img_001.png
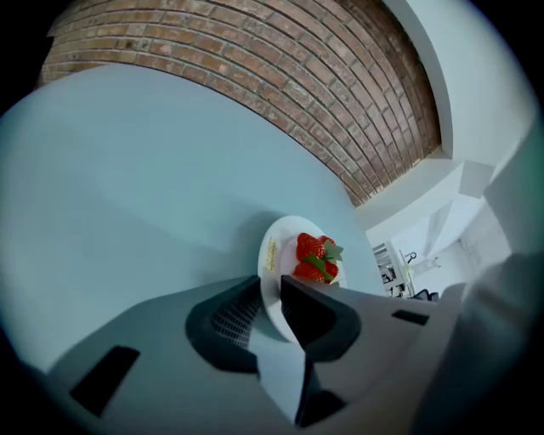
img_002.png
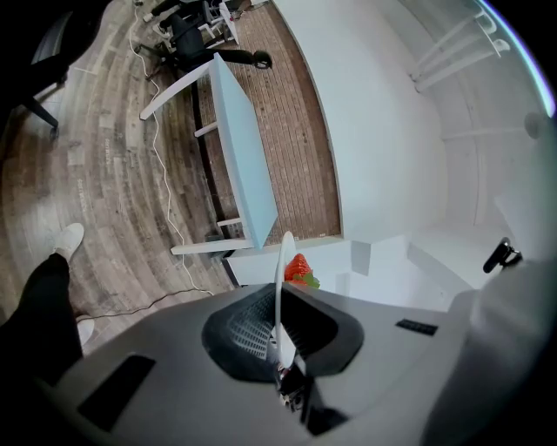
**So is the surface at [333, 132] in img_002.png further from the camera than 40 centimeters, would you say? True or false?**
true

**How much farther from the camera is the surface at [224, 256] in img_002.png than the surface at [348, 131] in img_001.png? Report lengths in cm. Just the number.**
105.4

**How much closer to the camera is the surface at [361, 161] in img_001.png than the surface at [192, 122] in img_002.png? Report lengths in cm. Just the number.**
60.2

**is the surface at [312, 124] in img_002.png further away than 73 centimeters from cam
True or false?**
true

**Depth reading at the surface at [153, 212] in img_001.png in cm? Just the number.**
9.1

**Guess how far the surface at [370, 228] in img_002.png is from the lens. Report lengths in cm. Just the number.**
126.4

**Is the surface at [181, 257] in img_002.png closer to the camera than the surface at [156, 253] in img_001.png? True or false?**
false

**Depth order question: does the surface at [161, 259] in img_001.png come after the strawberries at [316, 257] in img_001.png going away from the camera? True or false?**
false

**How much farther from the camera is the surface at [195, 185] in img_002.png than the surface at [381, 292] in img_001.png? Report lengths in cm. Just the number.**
94.1

